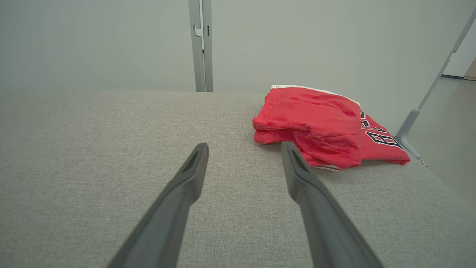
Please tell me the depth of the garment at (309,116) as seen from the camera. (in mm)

About 250mm from the camera.

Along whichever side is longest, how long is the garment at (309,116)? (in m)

0.253m.

